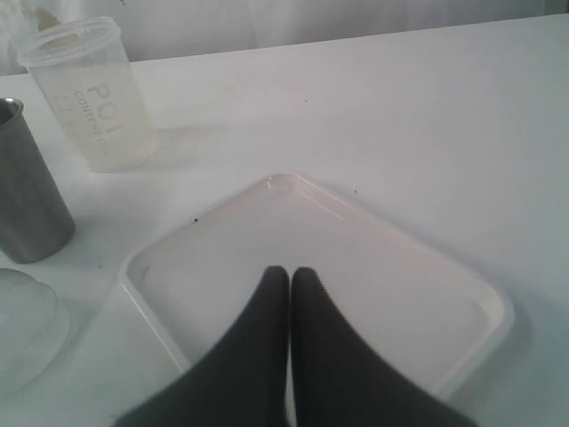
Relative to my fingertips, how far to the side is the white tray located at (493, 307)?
Right: 5.2 in.
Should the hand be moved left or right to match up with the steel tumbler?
Left.
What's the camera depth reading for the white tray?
11.0 in.
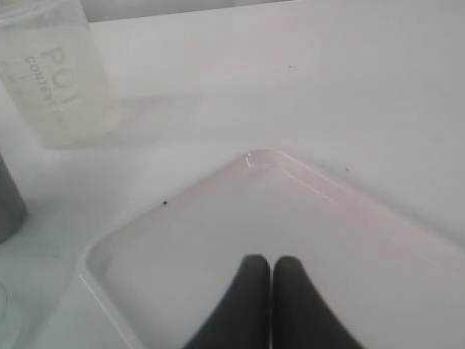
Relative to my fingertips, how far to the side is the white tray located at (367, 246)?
Right: 2.7 in.
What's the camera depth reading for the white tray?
13.0 in.
